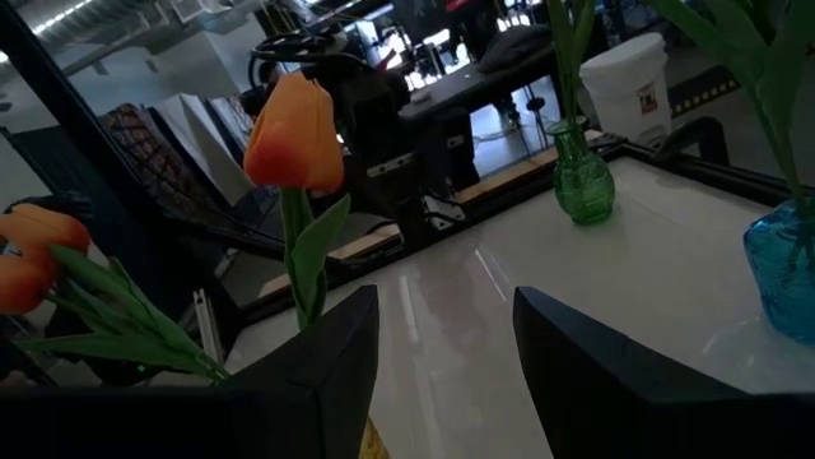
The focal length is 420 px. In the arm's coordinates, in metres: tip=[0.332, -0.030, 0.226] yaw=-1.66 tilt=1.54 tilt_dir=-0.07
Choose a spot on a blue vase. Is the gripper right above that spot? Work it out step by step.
Blue vase: at (779, 237)
Where the gripper would land: below the picture
Gap right in the picture ≈ 0.196 m
Gap up in the picture ≈ 0.164 m
Picture right, in the arm's axes = (cos(yaw), sin(yaw)) = (cos(-1.66), sin(-1.66)) = (-0.089, -0.996)
Picture up, in the arm's axes = (-sin(yaw), cos(yaw)) = (0.996, -0.089)
Move = gap right * picture right + gap up * picture up = 0.196 * (-0.089, -0.996) + 0.164 * (0.996, -0.089) = (0.146, -0.210) m
New position = tip + move = (0.332, -0.030) + (0.146, -0.210) = (0.478, -0.240) m
Distance to move = sqrt(0.146^2 + (-0.210)^2) = 0.256 m
Lined up (within 0.02 m)? 0.256 >= 0.02, so no
